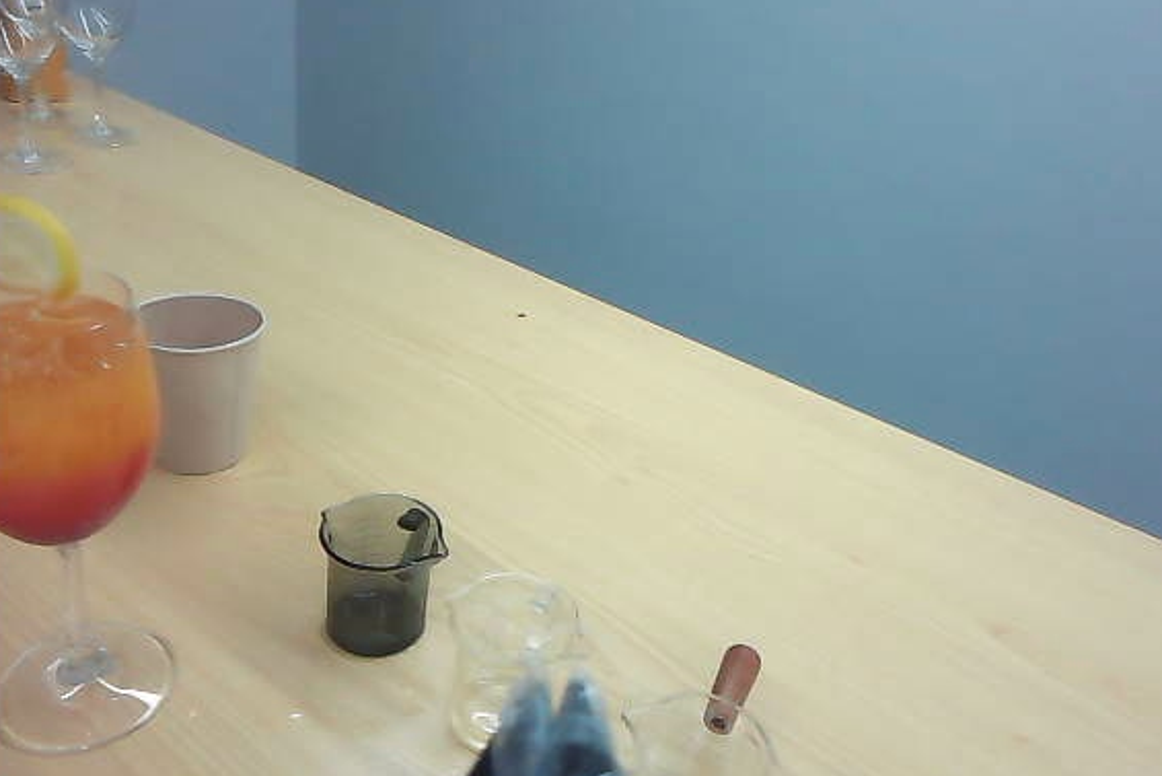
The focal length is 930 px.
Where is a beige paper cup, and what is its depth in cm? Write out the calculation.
Position in the image: (204, 379)
Endpoints: (202, 295), (202, 474)
Size in pixels = 474 − 295 = 179 px
Physical size ≈ 11.1 cm
Distance from the camera = focal length × physical size ÷ size in pixels = 930 × 11.1 ÷ 179 = 57.7 cm
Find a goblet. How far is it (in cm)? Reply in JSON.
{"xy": [58, 422], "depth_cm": 33.7}
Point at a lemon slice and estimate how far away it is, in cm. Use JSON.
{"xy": [21, 245], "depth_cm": 35.6}
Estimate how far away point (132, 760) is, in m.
0.405
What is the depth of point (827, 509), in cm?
65.6
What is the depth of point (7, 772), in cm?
39.0
